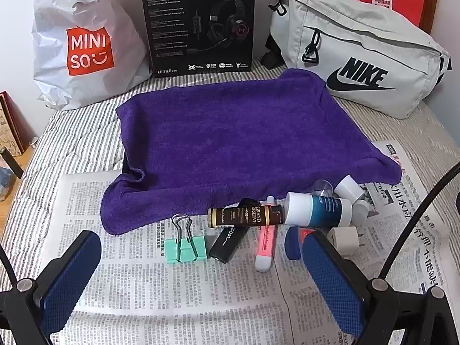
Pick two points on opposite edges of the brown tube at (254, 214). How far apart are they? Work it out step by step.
Physical size ≈ 8.1 cm
Endpoints: (207, 218), (284, 213)
Size in pixels = sqrt((284 - 207)^2 + (218 - 213)^2) = 77 px
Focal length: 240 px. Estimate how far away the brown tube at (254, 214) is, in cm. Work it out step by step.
Depth = focal length * physical size / size in pixels = 240 * 8.1 / 77 = 25.2 cm
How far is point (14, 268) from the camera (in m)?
0.223
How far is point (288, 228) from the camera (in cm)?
25.5
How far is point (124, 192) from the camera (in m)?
0.256
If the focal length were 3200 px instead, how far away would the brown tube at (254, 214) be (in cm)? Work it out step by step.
Depth = focal length * physical size / size in pixels = 3200 * 8.1 / 77 = 336.6 cm
